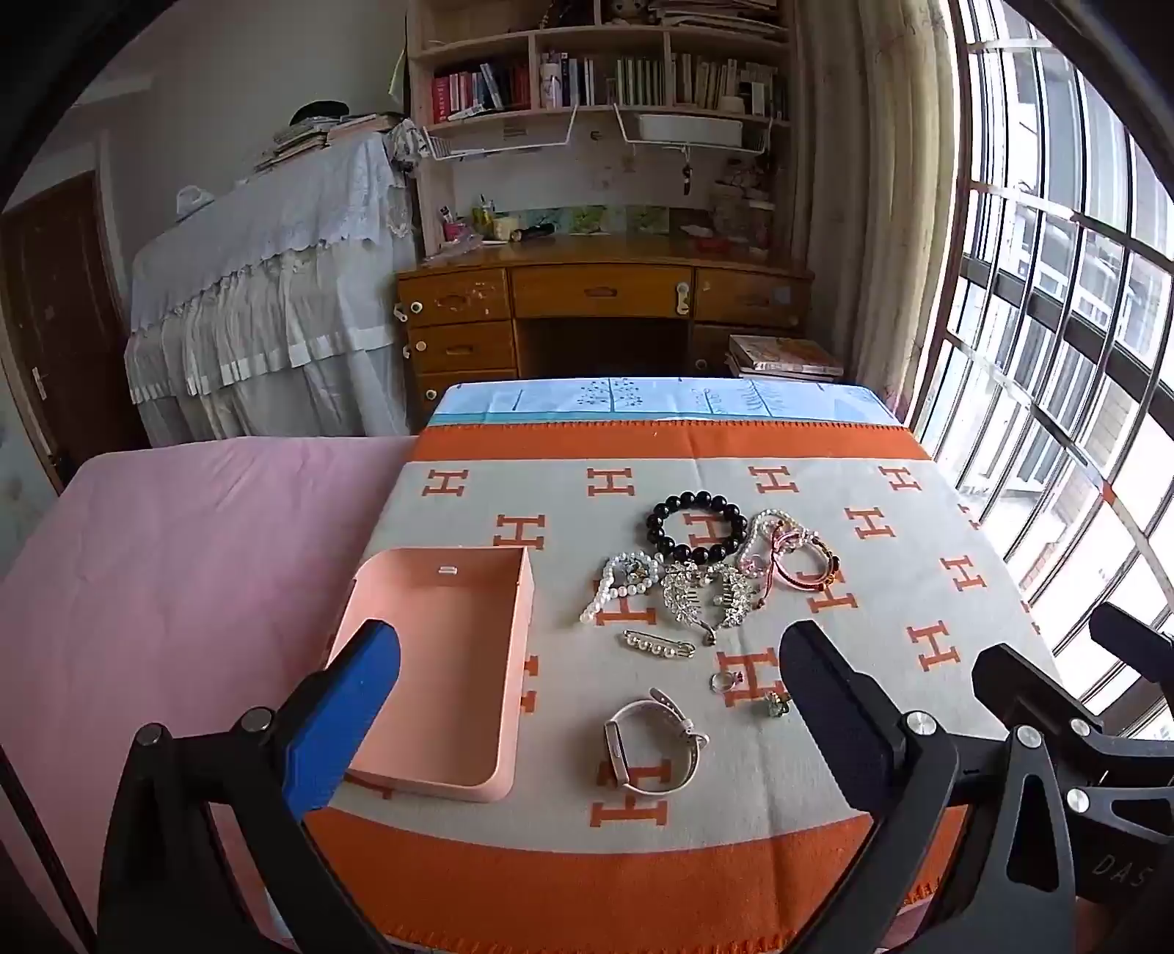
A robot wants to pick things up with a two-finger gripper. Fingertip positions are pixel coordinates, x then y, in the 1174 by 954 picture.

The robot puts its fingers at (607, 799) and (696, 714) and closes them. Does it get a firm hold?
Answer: Yes

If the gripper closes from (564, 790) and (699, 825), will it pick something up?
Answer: No

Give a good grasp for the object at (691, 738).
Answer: [[586, 736], [714, 765]]

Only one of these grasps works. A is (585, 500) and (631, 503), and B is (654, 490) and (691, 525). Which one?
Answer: B

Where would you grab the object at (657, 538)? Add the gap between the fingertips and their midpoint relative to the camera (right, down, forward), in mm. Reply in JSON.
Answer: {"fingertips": [[643, 552], [745, 555]], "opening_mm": 87, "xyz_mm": [94, 48, 373]}

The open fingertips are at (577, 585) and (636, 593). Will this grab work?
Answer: Yes

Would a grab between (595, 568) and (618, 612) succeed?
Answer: No

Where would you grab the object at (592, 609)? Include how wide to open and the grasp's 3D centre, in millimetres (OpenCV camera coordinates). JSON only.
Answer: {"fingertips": [[588, 586], [624, 594]], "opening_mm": 29, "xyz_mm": [18, 72, 348]}

